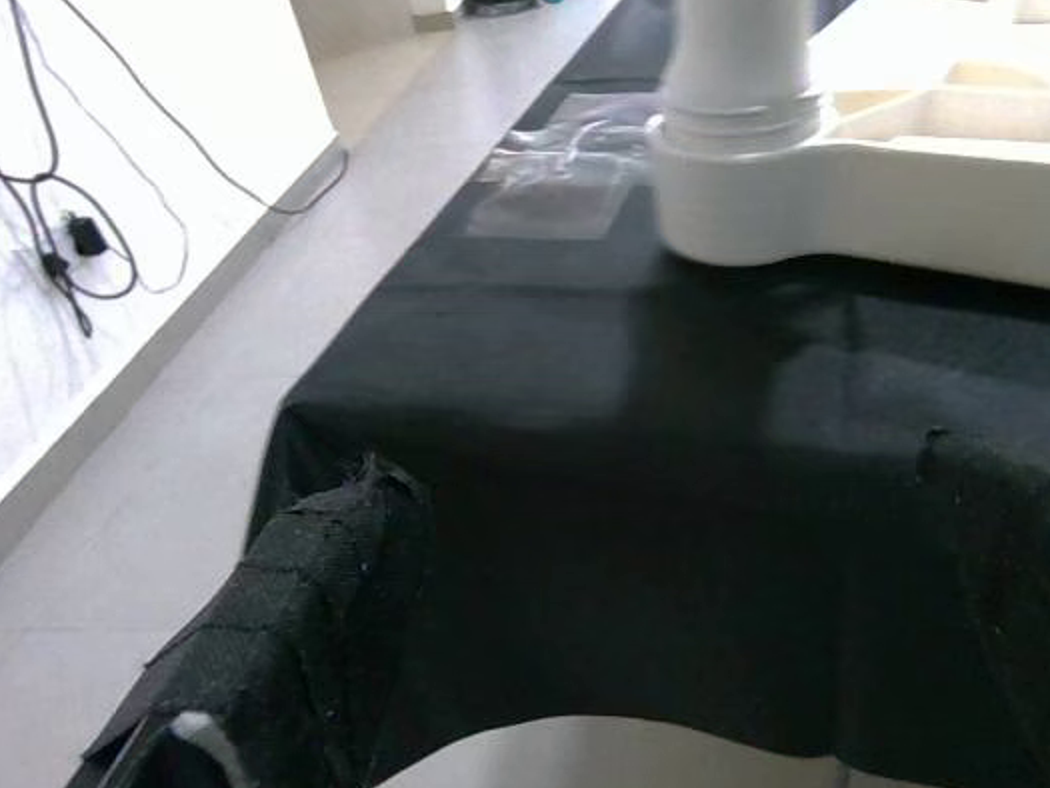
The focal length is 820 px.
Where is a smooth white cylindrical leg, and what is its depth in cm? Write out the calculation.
Position in the image: (737, 83)
Opposite edges: (677, 33), (811, 33)
Apparent size = 811 - 677 = 134 px
Physical size ≈ 3.9 cm
Depth = focal length * physical size / apparent size = 820 * 3.9 / 134 = 23.9 cm
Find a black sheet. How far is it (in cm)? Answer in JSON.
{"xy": [661, 445], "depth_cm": 21.1}
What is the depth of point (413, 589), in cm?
9.2
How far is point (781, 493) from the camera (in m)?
0.21
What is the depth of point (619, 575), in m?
0.23
